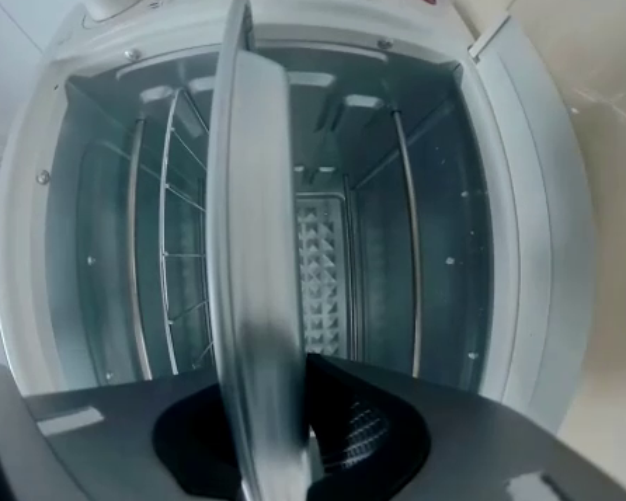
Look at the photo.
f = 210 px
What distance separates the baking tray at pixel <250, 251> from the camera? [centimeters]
Around 6.7 centimeters.

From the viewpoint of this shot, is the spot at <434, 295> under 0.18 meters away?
Yes

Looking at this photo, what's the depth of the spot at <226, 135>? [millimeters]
65 millimeters, roughly.

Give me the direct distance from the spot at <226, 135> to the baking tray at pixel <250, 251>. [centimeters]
Just about 4.2 centimeters.

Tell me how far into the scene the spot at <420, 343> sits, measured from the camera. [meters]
0.134 meters, roughly.

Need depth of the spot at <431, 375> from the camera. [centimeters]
13.0 centimeters, roughly.

